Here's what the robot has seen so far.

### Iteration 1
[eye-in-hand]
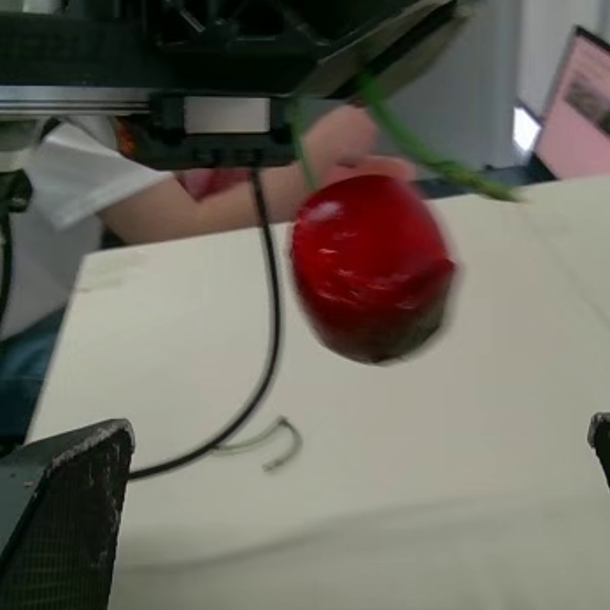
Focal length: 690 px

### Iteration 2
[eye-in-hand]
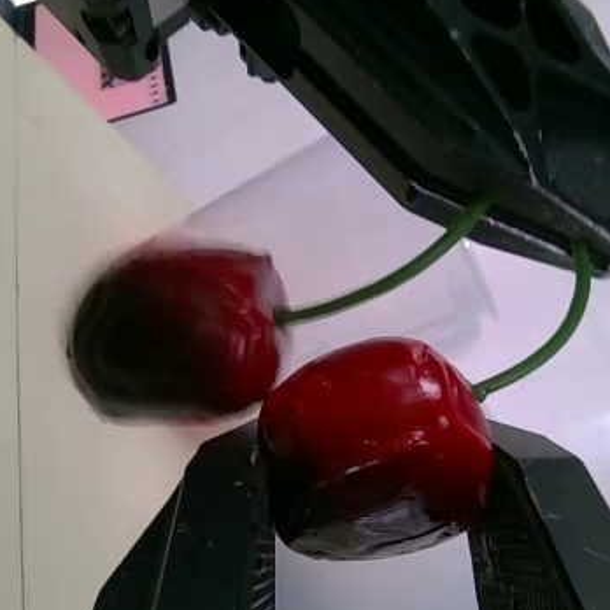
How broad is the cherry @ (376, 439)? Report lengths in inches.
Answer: 1.1 inches
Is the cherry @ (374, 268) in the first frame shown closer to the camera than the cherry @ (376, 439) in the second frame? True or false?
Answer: false
